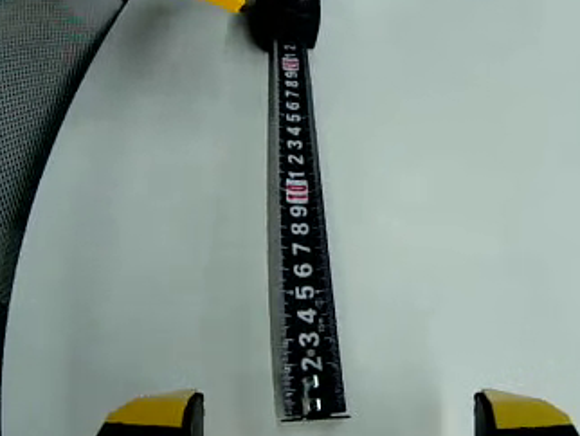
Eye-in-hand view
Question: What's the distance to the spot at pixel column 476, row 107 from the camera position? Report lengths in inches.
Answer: About 9 in.

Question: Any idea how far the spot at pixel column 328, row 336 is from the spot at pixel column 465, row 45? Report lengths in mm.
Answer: About 239 mm.

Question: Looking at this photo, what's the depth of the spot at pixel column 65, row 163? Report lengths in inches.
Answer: About 9 in.

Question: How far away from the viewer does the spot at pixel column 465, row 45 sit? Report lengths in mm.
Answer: About 249 mm.

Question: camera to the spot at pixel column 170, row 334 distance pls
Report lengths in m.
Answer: About 0.16 m.

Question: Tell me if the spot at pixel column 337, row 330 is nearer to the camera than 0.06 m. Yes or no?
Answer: No.

